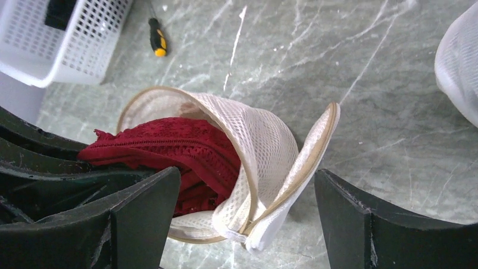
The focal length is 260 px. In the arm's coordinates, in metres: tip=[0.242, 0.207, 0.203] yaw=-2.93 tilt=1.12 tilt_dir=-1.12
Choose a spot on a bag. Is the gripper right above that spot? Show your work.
Bag: at (246, 219)
Where the gripper would land: (282, 179)
Error right in the image ≈ -0.027 m
Error up in the image ≈ -0.031 m
Image right, in the arm's axes = (cos(yaw), sin(yaw)) = (cos(-2.93), sin(-2.93)) = (-0.978, -0.210)
Image up, in the arm's axes = (-sin(yaw), cos(yaw)) = (0.210, -0.978)
Move = error right * image right + error up * image up = -0.027 * (-0.978, -0.210) + (-0.031) * (0.210, -0.978) = (0.020, 0.036) m
Goal = tip + move = (0.242, 0.207) + (0.020, 0.036) = (0.262, 0.243) m
Distance to move = sqrt(0.020^2 + 0.036^2) = 0.041 m
Lined up (within 0.02 m)? 0.041 >= 0.02, so no
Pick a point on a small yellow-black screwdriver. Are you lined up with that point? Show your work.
Small yellow-black screwdriver: at (158, 41)
Where the gripper would land: (282, 179)
Error right in the image ≈ -0.263 m
Error up in the image ≈ 0.248 m
Image right, in the arm's axes = (cos(yaw), sin(yaw)) = (cos(-2.93), sin(-2.93)) = (-0.978, -0.210)
Image up, in the arm's axes = (-sin(yaw), cos(yaw)) = (0.210, -0.978)
Move = error right * image right + error up * image up = -0.263 * (-0.978, -0.210) + 0.248 * (0.210, -0.978) = (0.309, -0.187) m
Goal = tip + move = (0.242, 0.207) + (0.309, -0.187) = (0.551, 0.020) m
Distance to move = sqrt(0.309^2 + (-0.187)^2) = 0.361 m
Lined up (within 0.02 m)? 0.361 >= 0.02, so no
